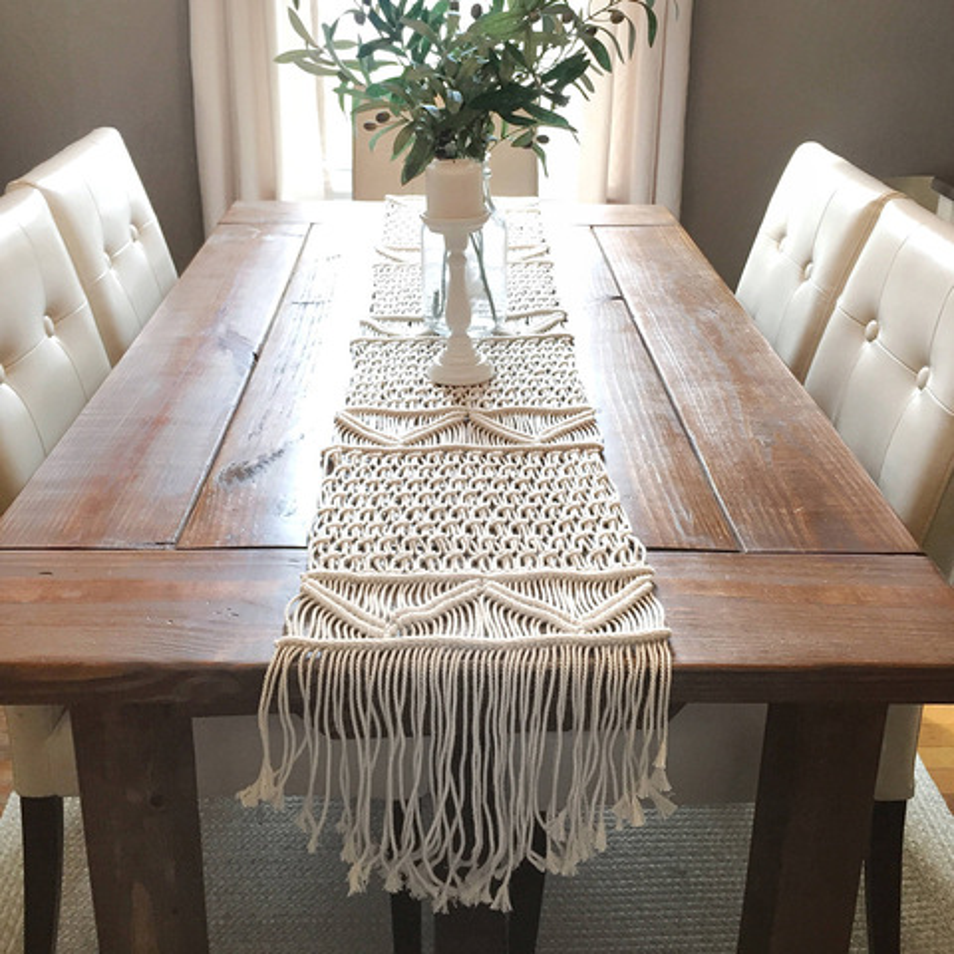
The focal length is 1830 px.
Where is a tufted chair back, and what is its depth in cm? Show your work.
Pixel: (108, 233)
Endpoints: (78, 142), (138, 332)
Size in the image = sqrt((138 - 78)^2 + (332 - 142)^2) = 199 px
Actual size: about 34.3 cm
Depth = focal length * actual size / size in the image = 1830 * 34.3 / 199 = 315.4 cm
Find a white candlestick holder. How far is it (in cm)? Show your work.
Pixel: (458, 307)
Endpoints: (454, 219), (462, 382)
Size in the image = sqrt((462 - 454)^2 + (382 - 219)^2) = 163 px
Actual size: about 22.8 cm
Depth = focal length * actual size / size in the image = 1830 * 22.8 / 163 = 256.0 cm
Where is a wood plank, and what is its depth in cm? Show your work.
Pixel: (376, 209)
Endpoints: (225, 213), (670, 213)
Size in the image = 670 - 225 = 445 px
Actual size: about 84.9 cm
Depth = focal length * actual size / size in the image = 1830 * 84.9 / 445 = 349.1 cm
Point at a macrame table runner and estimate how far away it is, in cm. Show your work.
Pixel: (470, 611)
Endpoints: (470, 903), (511, 211)
Size in the image = sqrt((511 - 470)^2 + (903 - 211)^2) = 693 px
Actual size: about 79.4 cm
Depth = focal length * actual size / size in the image = 1830 * 79.4 / 693 = 209.7 cm
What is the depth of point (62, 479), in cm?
228.3
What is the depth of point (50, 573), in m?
2.087
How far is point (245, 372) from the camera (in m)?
2.616
